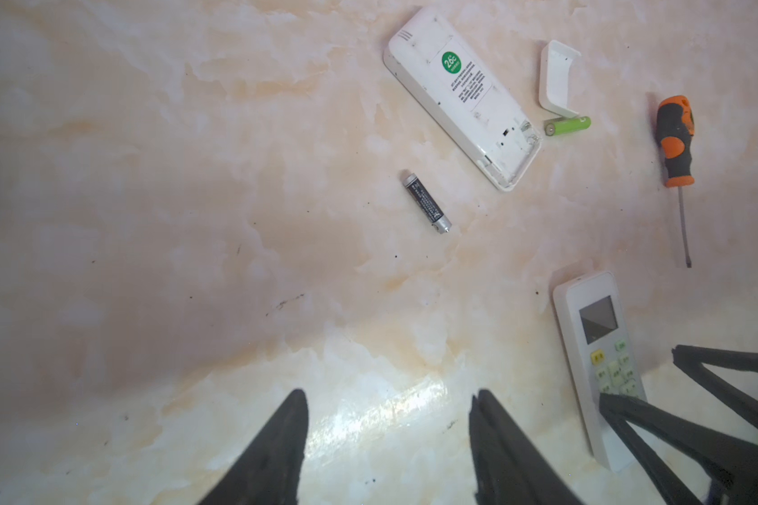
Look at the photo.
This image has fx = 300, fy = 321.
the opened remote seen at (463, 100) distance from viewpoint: 205 millimetres
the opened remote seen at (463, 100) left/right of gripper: Right
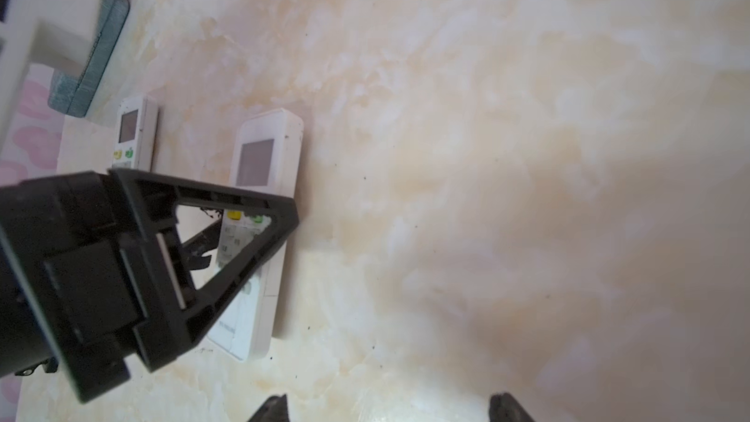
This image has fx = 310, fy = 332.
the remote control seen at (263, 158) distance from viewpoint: 175 millimetres
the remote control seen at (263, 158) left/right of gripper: Left
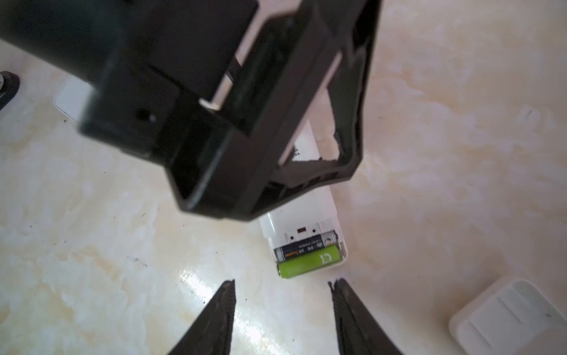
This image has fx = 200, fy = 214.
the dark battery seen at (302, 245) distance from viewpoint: 136 millimetres
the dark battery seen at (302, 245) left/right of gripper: Right
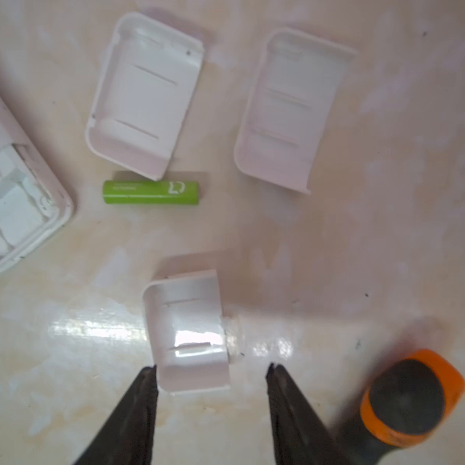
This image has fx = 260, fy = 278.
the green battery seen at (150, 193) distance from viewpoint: 115 millimetres
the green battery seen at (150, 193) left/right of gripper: Left
